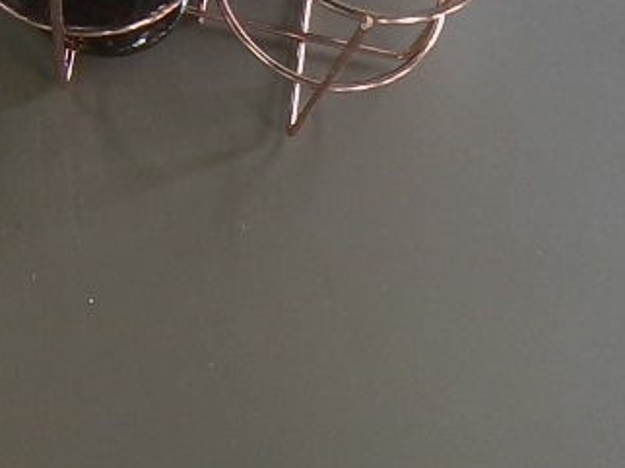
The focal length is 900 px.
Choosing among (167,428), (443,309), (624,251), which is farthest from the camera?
(624,251)

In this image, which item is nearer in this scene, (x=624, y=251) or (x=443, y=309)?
(x=443, y=309)

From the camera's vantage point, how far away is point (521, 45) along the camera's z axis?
40.7cm

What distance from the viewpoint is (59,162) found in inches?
13.75

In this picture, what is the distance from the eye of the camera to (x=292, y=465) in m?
0.348

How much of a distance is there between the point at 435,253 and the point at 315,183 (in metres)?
0.059

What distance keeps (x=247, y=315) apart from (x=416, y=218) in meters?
0.083

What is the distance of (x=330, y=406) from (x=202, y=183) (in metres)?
0.102

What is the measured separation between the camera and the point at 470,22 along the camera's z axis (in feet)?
1.322

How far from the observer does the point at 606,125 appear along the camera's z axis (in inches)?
16.13

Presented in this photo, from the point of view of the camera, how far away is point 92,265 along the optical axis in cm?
34.5

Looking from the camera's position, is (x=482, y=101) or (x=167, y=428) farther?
(x=482, y=101)

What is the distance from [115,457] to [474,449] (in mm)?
142

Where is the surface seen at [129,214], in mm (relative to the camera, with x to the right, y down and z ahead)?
(-70, -7, 352)

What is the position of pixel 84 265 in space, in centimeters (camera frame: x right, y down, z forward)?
(-8.5, 1.2, 34.4)

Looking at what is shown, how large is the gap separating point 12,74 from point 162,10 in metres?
0.077

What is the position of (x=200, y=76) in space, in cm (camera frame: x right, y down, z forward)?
(-4.5, -6.3, 36.9)

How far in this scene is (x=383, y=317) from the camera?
368mm

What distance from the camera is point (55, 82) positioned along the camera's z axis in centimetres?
35.5

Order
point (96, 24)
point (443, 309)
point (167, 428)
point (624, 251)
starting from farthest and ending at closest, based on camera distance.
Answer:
point (624, 251)
point (443, 309)
point (167, 428)
point (96, 24)

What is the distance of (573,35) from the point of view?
1.360ft

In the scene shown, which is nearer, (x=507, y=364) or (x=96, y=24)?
(x=96, y=24)

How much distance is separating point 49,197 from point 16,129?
0.028 metres
